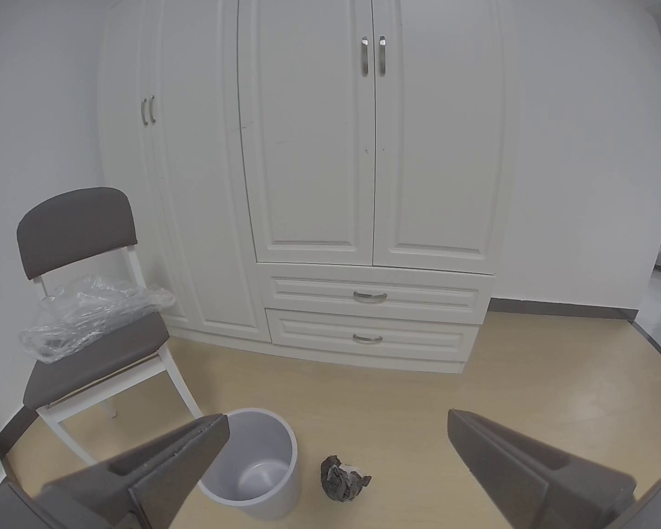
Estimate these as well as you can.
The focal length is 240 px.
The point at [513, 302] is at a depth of 121.3 cm.
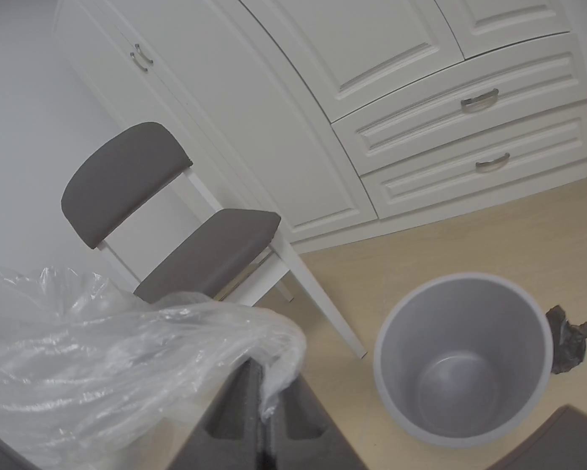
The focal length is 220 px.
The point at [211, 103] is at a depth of 63.8 cm.
